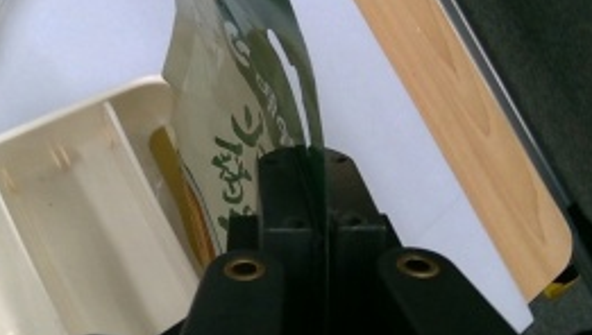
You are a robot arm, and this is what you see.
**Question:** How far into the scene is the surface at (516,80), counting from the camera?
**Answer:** ~1248 mm.

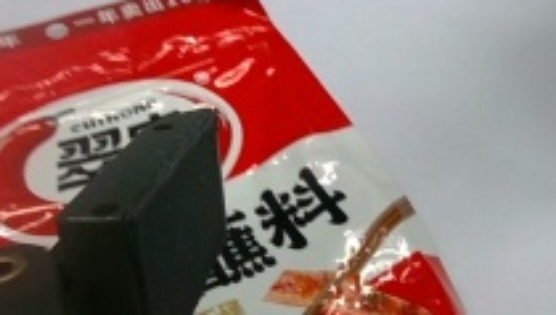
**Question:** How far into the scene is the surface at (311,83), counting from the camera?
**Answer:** ~221 mm.

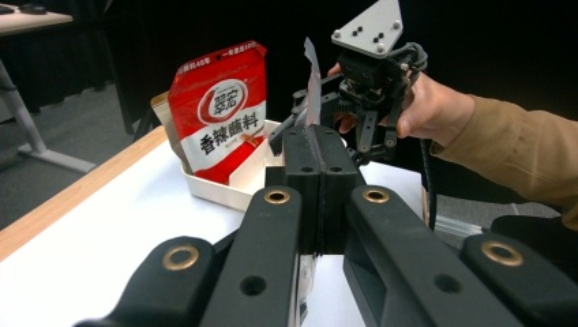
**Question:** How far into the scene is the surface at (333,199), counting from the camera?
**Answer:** ~88 mm.

